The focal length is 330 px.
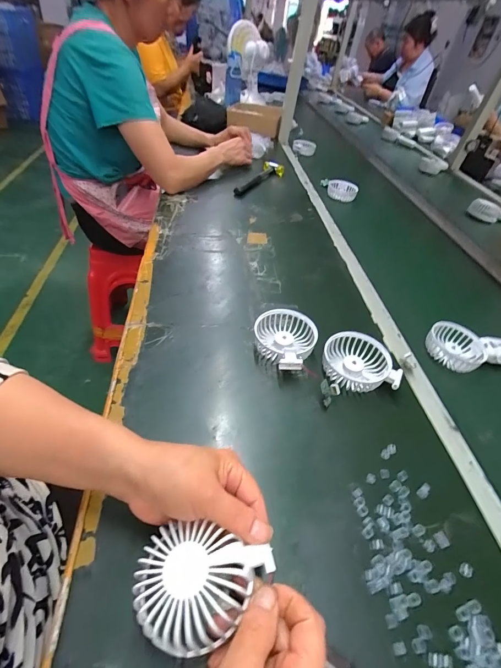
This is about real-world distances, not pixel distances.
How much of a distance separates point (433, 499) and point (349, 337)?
22.1 centimetres

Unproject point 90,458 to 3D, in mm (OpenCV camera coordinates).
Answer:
(-129, 100, 266)

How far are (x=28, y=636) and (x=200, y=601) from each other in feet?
0.70

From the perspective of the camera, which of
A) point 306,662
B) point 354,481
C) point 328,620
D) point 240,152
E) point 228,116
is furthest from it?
point 228,116

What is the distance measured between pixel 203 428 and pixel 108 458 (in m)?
0.14

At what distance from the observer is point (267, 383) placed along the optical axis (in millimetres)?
440

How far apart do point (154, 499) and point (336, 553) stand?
7.05 inches

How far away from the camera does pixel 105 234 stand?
0.99 meters

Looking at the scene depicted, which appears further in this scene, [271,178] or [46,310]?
[46,310]

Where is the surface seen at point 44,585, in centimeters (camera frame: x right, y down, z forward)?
(-22.4, 27.4, 35.9)

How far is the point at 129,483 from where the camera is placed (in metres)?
0.26

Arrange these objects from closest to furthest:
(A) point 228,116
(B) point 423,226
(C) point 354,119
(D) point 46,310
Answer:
(A) point 228,116, (D) point 46,310, (B) point 423,226, (C) point 354,119

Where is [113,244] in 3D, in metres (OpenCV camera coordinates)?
(-0.422, -0.276, 1.012)

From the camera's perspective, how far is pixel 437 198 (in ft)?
5.16

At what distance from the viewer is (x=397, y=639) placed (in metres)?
0.27

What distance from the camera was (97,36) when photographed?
72.9 cm

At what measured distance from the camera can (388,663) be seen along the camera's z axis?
0.842 feet

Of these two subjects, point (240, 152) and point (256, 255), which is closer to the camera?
point (256, 255)

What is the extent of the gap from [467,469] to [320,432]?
17.5cm

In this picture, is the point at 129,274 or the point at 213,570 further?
the point at 129,274

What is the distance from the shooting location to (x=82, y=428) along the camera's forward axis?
0.27 meters

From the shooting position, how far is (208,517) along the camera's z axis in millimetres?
253

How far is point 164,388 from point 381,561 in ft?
0.96
